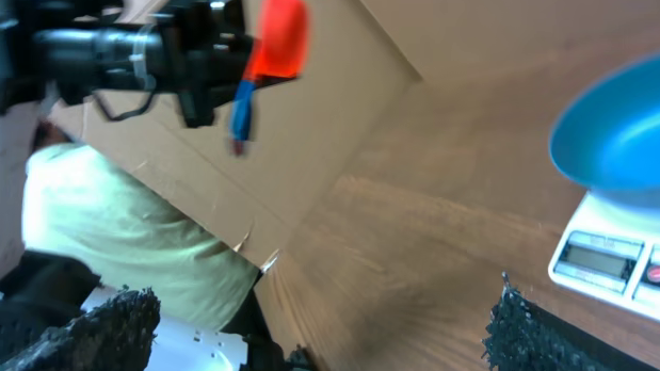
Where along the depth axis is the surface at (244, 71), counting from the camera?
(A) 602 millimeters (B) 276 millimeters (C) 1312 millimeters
(B) 276 millimeters
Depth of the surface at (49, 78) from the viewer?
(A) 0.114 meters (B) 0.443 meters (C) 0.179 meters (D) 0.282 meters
(D) 0.282 meters
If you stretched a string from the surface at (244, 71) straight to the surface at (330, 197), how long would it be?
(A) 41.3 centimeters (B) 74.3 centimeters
(B) 74.3 centimeters
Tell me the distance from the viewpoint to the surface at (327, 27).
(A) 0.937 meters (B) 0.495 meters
(A) 0.937 meters
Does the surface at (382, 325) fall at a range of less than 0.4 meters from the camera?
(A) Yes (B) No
(B) No
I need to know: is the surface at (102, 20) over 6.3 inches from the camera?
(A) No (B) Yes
(B) Yes
